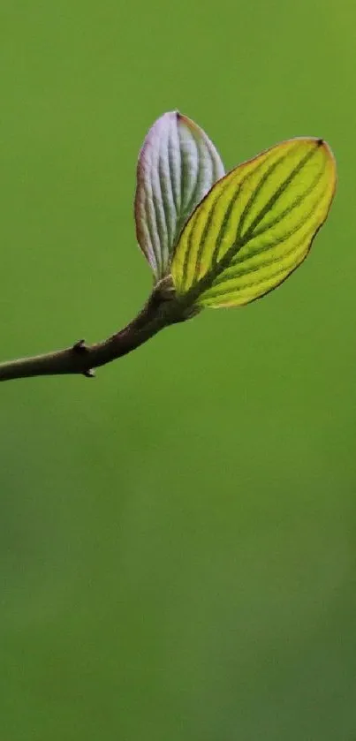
Q: how far away is the pair of young leaves at 227,212 from the camera in this shot
(Unit: inches)
A: about 7.3 inches
Q: Estimate the distance from the camera to pixel 160,179. (Unit: inches)
A: about 7.9 inches
Q: How far is the green leaf at 170,184 from where the picture was taken in inches?
A: about 7.9 inches
Q: Find the distance between pixel 269,161 and the camera. (Unit: inches)
A: about 7.1 inches
Q: Tell me the distance between the green leaf at 170,184 and pixel 175,211. (Unit: inches)
A: about 0.2 inches
